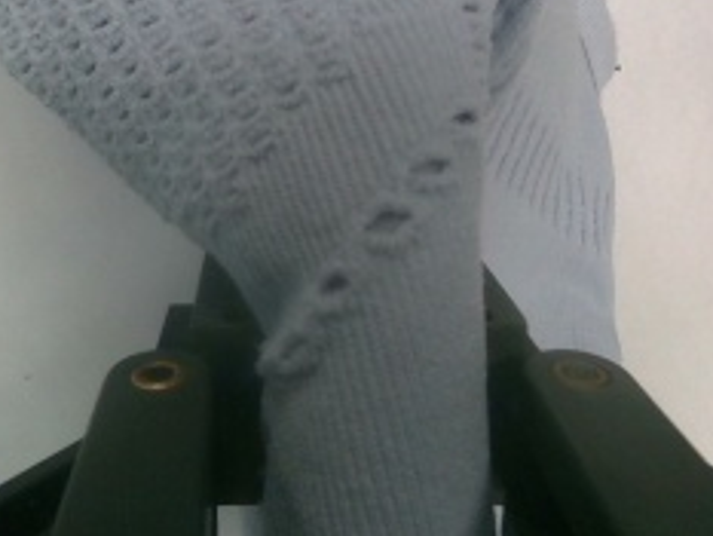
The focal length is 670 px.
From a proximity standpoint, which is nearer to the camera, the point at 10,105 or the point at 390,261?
the point at 390,261

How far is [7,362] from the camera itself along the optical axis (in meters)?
0.155

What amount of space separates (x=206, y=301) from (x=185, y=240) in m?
0.092

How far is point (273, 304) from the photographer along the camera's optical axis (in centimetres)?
7.7

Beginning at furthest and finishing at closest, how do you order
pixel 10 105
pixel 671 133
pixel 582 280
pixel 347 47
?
pixel 671 133 → pixel 582 280 → pixel 10 105 → pixel 347 47

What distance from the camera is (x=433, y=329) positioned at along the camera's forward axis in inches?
2.92

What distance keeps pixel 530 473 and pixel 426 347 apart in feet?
0.055

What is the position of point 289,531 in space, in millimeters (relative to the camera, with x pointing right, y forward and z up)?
(-8, 77, -30)

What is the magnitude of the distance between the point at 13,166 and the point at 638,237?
19.3cm

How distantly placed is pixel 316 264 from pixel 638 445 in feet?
0.115

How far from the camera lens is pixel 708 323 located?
24.8 cm

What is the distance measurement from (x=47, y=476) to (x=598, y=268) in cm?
14.4

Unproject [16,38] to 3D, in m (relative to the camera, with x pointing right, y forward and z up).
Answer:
(-0.041, 0.074, 0.028)

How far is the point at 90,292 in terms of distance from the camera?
16.2cm

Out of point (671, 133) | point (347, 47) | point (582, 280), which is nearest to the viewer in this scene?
point (347, 47)

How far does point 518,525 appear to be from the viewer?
0.257ft

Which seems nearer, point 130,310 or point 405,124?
point 405,124

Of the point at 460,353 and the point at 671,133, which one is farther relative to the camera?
the point at 671,133

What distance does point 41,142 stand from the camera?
0.504 feet

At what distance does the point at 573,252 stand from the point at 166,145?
118 mm

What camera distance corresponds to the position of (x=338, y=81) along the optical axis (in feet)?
0.236

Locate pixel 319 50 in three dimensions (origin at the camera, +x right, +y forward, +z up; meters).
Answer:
(-0.004, 0.072, 0.024)

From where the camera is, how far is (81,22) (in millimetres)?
73
